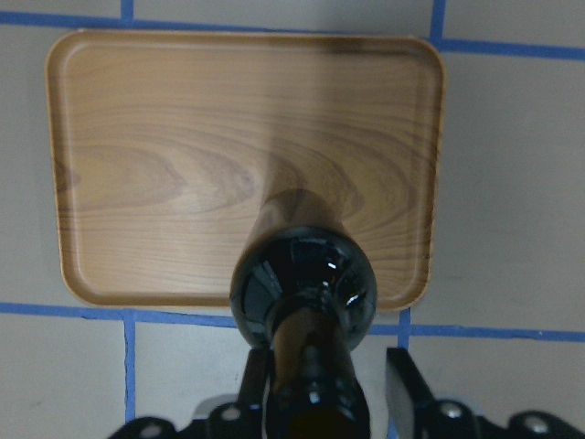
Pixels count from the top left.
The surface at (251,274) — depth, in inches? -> Estimated at 7.3 in.
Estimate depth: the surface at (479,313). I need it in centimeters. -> Close to 37.6 cm.
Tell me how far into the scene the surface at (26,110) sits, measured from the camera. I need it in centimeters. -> About 33.9 cm from the camera.
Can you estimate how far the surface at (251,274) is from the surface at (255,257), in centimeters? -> My estimate is 0.8 cm.
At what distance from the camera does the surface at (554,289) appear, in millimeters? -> I'd say 373 mm.
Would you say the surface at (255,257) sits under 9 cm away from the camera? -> No
